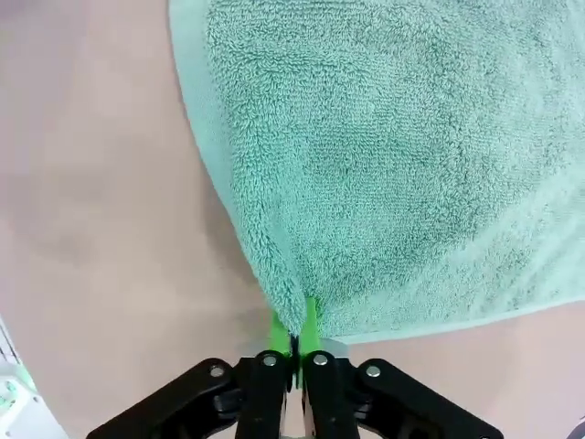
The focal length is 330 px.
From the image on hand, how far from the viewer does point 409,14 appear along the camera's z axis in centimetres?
10.5

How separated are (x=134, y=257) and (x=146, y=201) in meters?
0.027

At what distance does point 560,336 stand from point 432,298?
0.152 m

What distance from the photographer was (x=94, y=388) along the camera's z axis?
0.160 meters

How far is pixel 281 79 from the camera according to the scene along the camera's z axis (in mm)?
114

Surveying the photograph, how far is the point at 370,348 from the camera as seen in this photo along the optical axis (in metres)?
0.152

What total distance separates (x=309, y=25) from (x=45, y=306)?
0.187m

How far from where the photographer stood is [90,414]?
16.8 cm

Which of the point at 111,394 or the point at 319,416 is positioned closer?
the point at 319,416

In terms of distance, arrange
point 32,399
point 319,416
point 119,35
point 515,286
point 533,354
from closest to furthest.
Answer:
point 319,416 < point 119,35 < point 515,286 < point 533,354 < point 32,399

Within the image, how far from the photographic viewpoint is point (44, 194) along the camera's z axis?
0.399ft

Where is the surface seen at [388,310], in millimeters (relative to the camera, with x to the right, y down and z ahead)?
(44, 39, 146)

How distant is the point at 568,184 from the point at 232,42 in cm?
17.5

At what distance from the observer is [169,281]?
0.460ft

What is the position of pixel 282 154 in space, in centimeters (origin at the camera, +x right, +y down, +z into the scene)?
(-0.4, -2.7, 12.2)

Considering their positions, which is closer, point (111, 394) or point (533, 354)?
point (111, 394)

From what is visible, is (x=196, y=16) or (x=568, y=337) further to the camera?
(x=568, y=337)

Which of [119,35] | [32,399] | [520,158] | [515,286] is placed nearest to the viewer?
[119,35]

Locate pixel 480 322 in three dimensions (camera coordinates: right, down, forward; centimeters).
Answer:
(10.9, 5.6, 16.6)

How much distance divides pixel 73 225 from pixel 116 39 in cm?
8.4

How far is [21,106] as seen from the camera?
107mm

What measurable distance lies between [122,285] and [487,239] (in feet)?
0.568

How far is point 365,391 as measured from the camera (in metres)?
0.092
